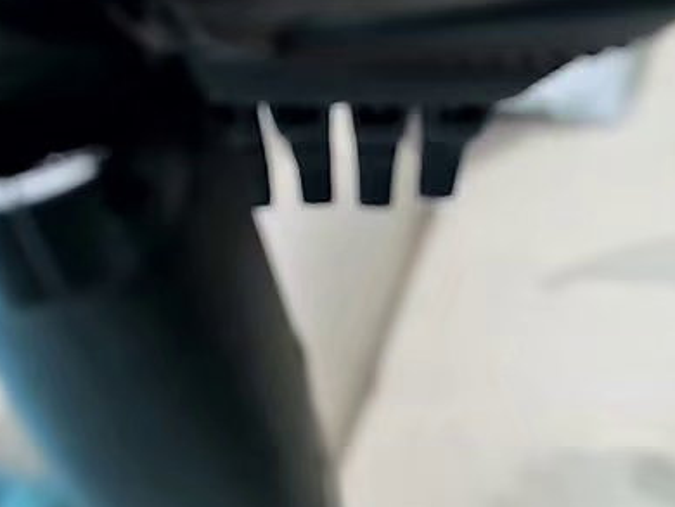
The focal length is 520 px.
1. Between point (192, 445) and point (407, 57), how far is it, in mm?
Somewhere around 61 mm.
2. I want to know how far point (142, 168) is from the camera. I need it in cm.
Looks like 6 cm.
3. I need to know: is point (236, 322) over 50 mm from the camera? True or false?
True
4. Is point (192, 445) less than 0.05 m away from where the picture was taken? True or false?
False
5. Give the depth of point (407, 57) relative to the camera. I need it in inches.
Roughly 2 in from the viewpoint.
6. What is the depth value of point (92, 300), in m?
Approximately 0.06 m.
